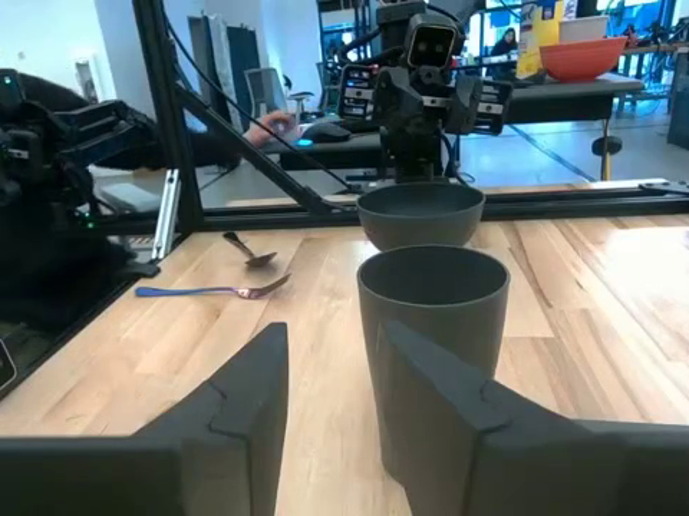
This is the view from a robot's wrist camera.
1. In order to align with the bowl at column 421, row 220, should the arm translate left or right?
right
2. Should the hand be moved left or right to match up with the cup at column 442, row 318?
right
3. The cup at column 442, row 318 — how far ahead of the fingertips along the approach axis? Answer in cm.
9.6 cm
4. Checking: how far is the bowl at column 421, row 220 from my camera right now? Answer in cm.
49.2 cm
